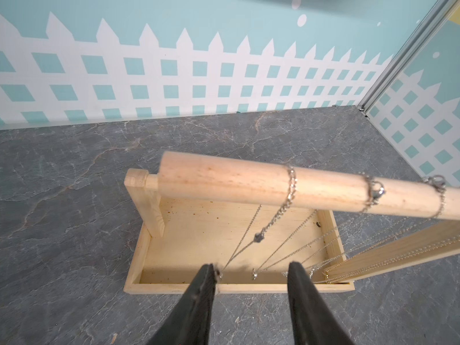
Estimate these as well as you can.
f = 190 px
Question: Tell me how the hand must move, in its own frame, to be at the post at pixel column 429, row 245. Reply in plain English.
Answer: The TCP reaches the post at pixel column 429, row 245 after a tool-frame translation of 0.166m to the right, 0.050m down and 0.063m forward.

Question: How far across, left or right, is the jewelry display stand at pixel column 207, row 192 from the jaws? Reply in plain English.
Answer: The lateral offset of the jewelry display stand from the gripper fingertips is 0.016m to the left.

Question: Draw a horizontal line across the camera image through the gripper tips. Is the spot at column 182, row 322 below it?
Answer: Yes.

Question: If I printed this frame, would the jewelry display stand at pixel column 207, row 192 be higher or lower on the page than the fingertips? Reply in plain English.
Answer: The jewelry display stand at pixel column 207, row 192 is higher in the frame.

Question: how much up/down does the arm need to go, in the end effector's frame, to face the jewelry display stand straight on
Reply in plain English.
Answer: In the tool frame, the jewelry display stand's up/down displacement from the approach line is 0.045m up.

